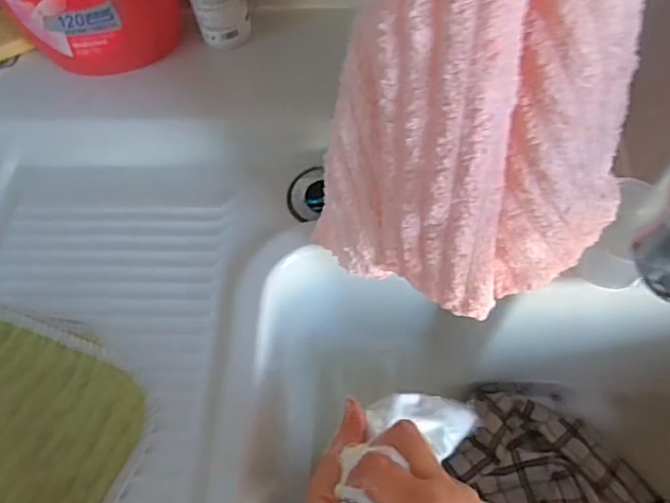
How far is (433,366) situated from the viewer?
624 mm

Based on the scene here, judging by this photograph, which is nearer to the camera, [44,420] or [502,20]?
[502,20]

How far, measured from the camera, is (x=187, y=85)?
588 mm

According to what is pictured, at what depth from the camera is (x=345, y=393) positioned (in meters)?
0.622

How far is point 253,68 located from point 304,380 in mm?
315

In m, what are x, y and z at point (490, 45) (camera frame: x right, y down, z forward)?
(0.061, -0.081, 0.231)

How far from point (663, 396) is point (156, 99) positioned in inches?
22.78

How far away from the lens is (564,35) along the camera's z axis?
0.242 meters

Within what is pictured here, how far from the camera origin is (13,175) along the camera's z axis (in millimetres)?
551

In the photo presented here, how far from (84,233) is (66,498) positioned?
0.243 metres

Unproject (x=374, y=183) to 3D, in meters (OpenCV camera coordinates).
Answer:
(0.024, -0.041, 0.356)

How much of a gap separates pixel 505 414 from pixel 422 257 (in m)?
0.263

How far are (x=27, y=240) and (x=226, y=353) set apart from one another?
0.728 ft

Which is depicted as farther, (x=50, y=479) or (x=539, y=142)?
(x=50, y=479)

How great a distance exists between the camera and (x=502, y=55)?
9.23 inches

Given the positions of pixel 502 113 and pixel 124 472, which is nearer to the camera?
pixel 502 113

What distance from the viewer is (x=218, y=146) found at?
0.607m

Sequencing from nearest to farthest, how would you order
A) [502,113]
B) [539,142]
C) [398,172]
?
[502,113] → [539,142] → [398,172]

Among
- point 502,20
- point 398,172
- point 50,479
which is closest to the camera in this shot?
point 502,20

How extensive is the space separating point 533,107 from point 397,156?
2.82 inches

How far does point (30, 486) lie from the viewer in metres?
0.412

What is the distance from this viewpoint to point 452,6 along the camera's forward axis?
22.3cm

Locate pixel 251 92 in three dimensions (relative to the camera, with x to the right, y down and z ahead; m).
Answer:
(-0.084, -0.159, 0.589)
